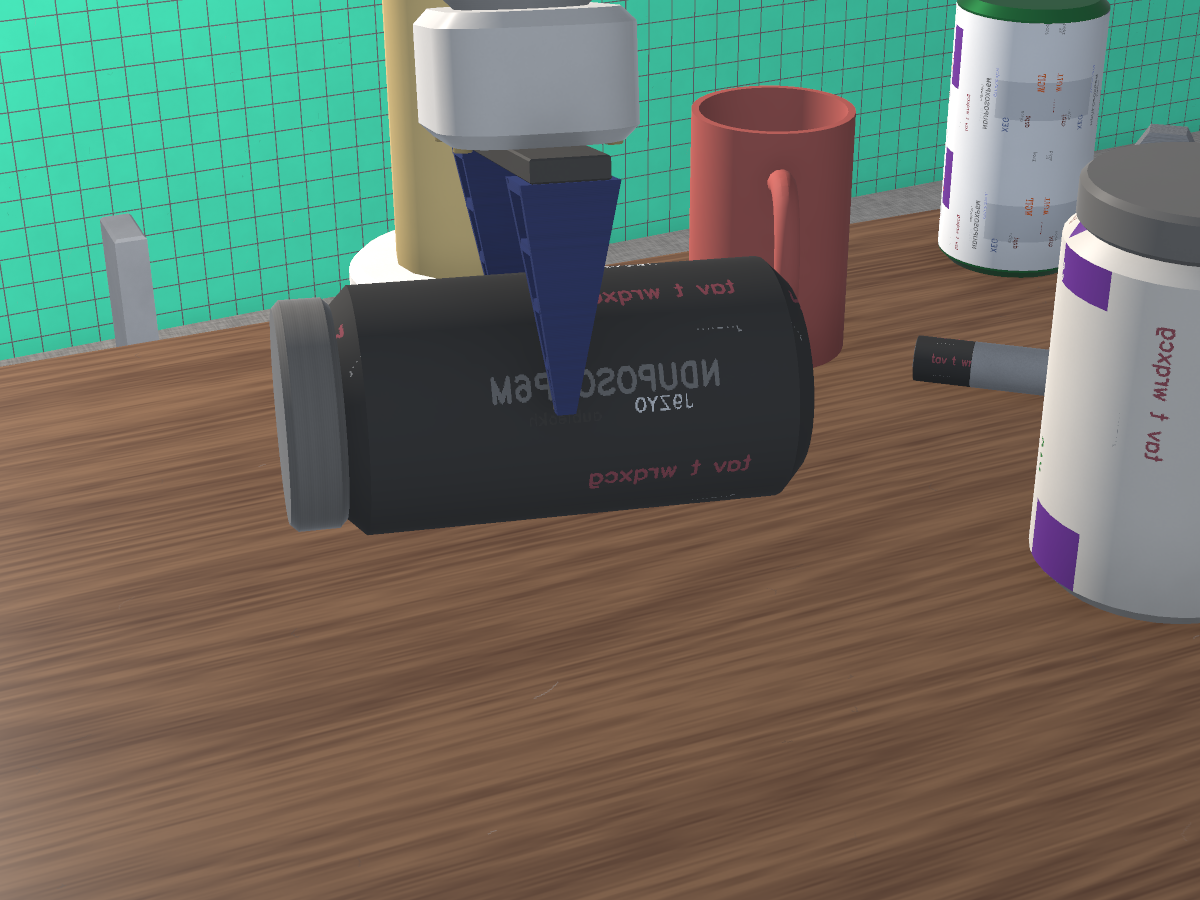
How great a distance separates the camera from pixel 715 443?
505 mm

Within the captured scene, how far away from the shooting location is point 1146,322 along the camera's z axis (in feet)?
1.854

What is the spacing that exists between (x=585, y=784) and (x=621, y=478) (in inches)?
3.63

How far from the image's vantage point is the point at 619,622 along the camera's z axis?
613 mm

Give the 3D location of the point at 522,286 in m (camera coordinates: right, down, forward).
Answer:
(-0.020, -0.043, 0.506)

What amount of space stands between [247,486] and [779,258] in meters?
0.214

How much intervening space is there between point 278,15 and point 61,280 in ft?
1.675

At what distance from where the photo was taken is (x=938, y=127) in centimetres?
353.4

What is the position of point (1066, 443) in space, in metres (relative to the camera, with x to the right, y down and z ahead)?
(0.146, -0.002, 0.603)

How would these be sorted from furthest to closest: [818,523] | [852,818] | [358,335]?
[818,523]
[852,818]
[358,335]

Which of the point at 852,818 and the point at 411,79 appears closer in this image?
the point at 852,818

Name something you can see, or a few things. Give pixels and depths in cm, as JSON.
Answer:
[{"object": "battery", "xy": [980, 365], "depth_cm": 75.7}, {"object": "mug", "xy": [778, 193], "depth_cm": 72.4}]

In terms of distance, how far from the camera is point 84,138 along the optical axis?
110.43 inches

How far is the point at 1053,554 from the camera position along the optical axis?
0.622 metres

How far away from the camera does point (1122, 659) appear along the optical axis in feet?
1.945

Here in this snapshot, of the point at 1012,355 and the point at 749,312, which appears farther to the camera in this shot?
the point at 1012,355

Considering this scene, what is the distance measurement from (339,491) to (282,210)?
2.569 meters

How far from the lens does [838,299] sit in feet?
2.572
